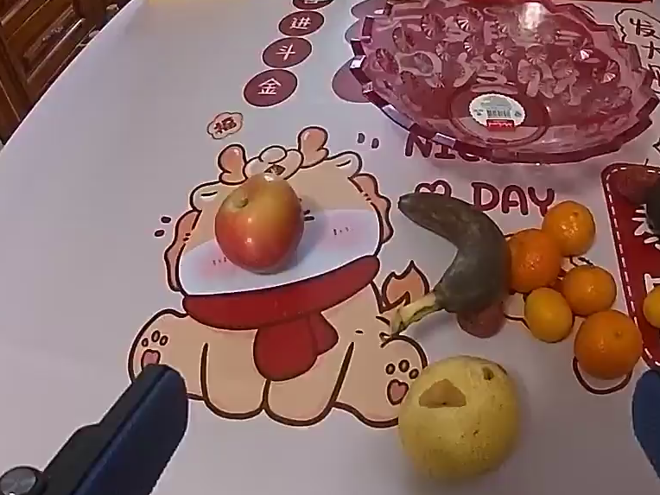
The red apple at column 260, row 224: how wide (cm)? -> Approximately 6.6 cm.
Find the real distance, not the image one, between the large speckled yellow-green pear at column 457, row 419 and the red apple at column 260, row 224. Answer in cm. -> Approximately 18.4 cm.
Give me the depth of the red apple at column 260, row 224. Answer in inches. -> Approximately 13.8 in.
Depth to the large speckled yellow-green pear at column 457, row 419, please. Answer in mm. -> Approximately 261 mm.
